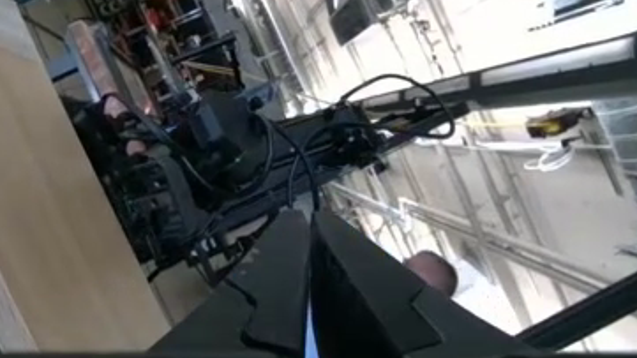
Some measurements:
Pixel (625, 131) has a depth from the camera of two hundred ninety-three centimetres.
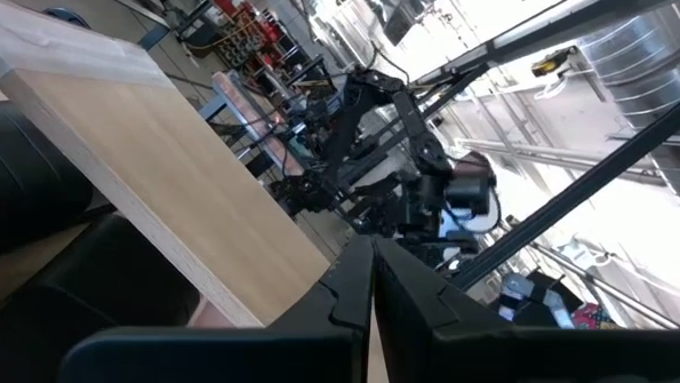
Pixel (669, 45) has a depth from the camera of two hundred thirty centimetres.
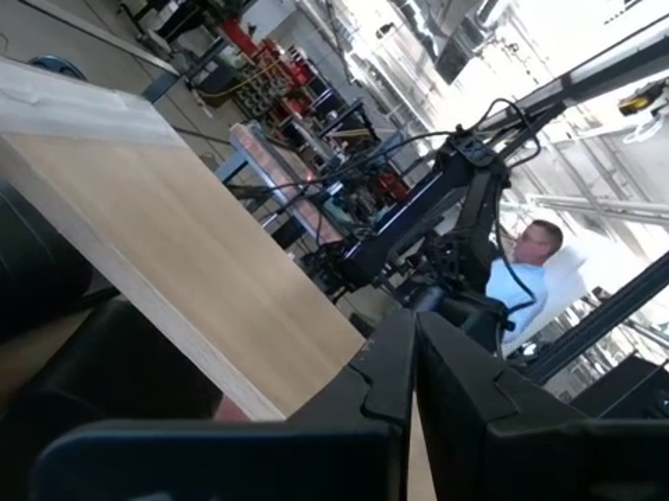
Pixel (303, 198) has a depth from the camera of two hundred three centimetres.
